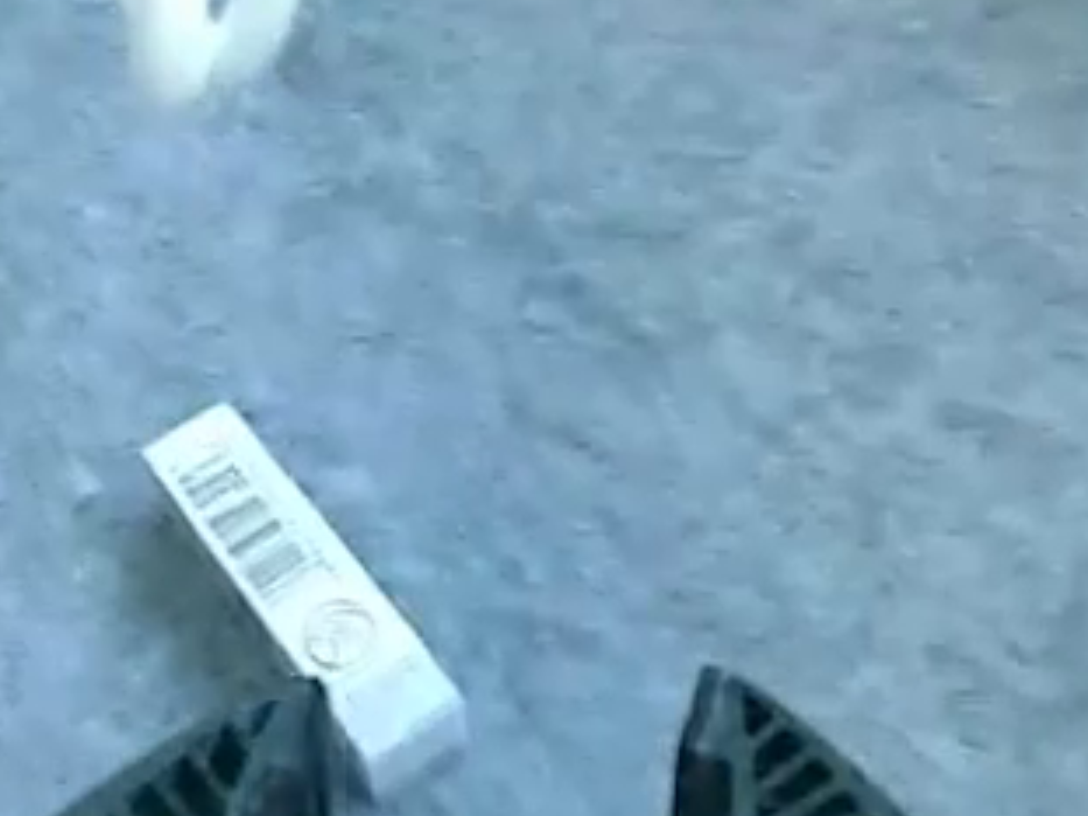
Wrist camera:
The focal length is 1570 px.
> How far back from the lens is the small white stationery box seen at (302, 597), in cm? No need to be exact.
21 cm
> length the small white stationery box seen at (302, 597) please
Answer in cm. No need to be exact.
6 cm
